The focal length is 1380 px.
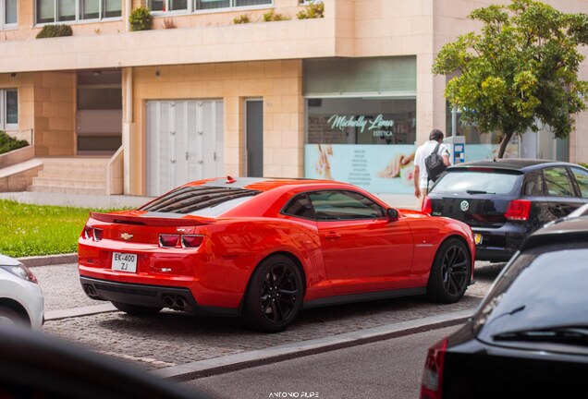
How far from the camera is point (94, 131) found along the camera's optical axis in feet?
161

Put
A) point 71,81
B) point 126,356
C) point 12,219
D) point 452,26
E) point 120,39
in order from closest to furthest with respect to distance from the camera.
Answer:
point 126,356 < point 12,219 < point 452,26 < point 120,39 < point 71,81

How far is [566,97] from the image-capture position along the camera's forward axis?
27.3 metres

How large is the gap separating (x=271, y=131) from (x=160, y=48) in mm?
4395

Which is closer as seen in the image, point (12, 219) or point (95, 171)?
point (12, 219)

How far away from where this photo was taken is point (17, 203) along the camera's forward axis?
114 feet

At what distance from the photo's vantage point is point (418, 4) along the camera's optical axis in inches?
1343

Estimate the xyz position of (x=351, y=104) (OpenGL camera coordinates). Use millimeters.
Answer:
(1494, 2451, -35736)

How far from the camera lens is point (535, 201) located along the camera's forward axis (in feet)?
55.9

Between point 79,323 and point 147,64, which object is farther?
point 147,64

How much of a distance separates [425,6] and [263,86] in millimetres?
5913

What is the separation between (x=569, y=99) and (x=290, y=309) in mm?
16381

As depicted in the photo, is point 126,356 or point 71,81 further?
point 71,81

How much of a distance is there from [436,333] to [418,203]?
2174 cm

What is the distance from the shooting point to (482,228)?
56.1ft

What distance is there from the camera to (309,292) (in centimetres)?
1265

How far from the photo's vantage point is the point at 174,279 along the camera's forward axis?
1162 cm

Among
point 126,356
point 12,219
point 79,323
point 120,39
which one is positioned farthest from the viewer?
point 120,39

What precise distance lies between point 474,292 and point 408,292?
7.43 ft

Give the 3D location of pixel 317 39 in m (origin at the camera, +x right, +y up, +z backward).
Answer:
(0.60, 4.06, -34.97)

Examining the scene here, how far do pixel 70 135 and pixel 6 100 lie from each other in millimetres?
2582

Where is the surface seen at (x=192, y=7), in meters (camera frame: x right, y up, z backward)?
(-2.94, 5.57, -40.09)

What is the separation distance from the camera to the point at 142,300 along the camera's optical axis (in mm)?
11882
